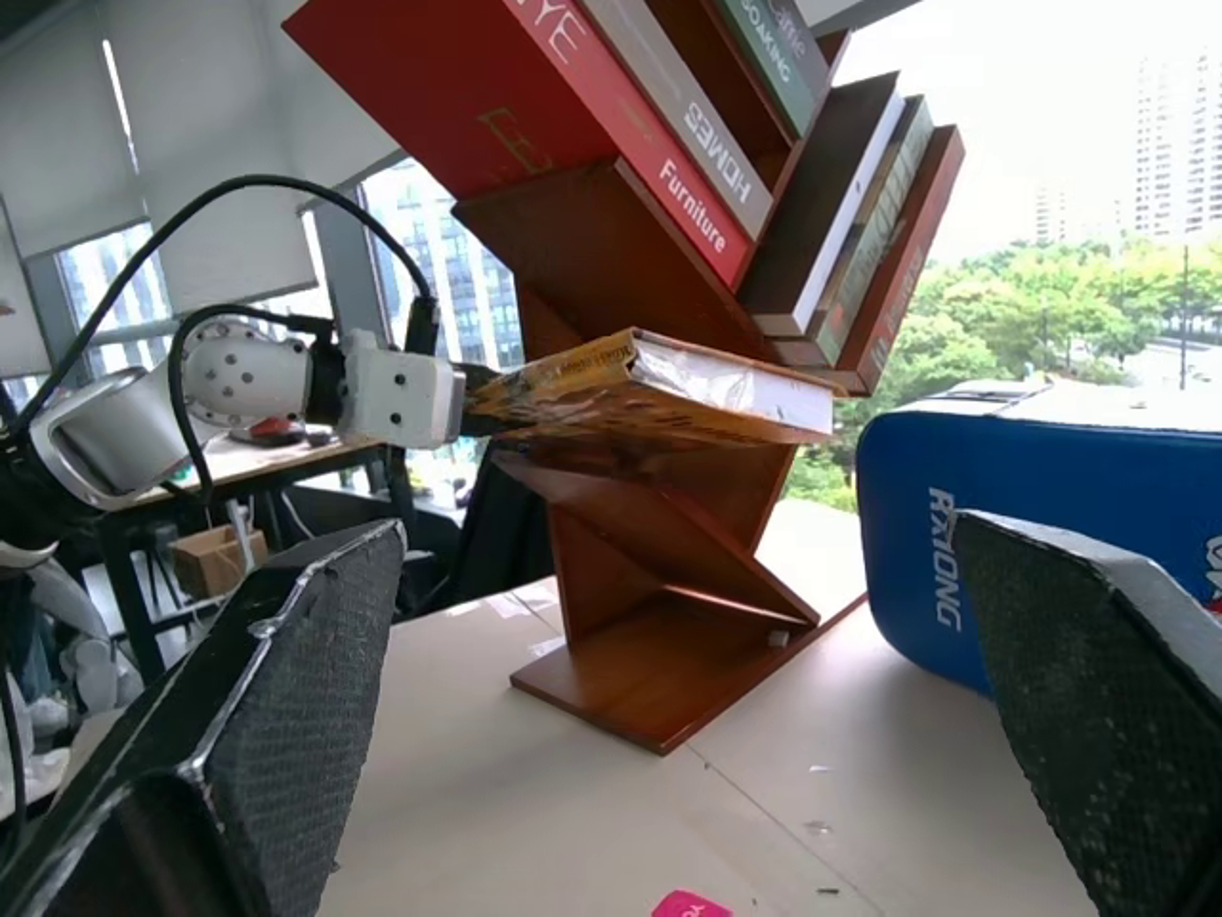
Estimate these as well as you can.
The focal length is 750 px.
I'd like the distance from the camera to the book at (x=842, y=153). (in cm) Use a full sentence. The range from the camera to the book at (x=842, y=153) is 44.1 centimeters.
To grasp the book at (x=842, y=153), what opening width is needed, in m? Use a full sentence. Width-wise, the book at (x=842, y=153) comes in at 0.044 meters.
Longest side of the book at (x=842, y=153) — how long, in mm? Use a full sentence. Along its longest axis, the book at (x=842, y=153) measures 168 millimeters.
